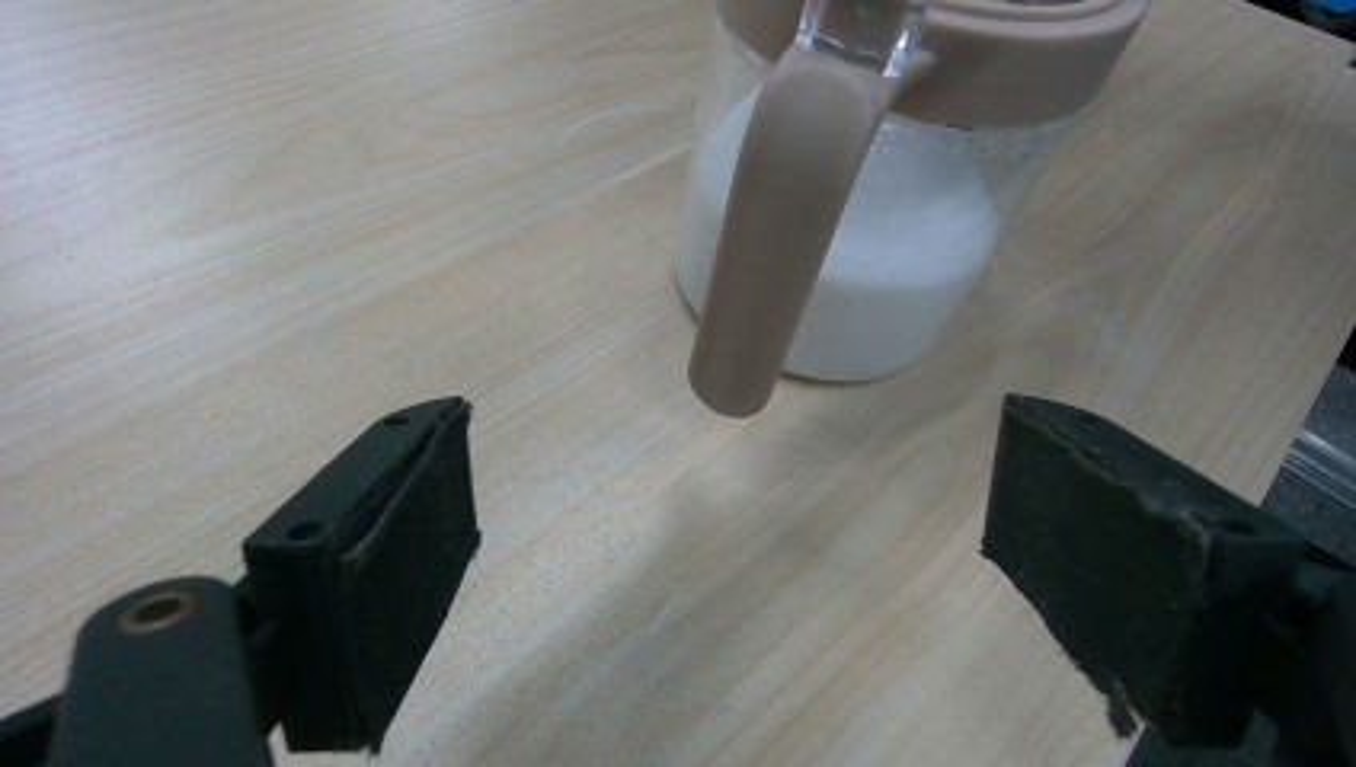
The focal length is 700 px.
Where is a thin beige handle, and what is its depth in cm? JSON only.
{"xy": [826, 100], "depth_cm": 9.9}
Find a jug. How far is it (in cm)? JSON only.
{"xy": [935, 142], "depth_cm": 12.5}
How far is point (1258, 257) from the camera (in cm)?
24.0
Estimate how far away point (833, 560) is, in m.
0.151
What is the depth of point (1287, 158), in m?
0.285
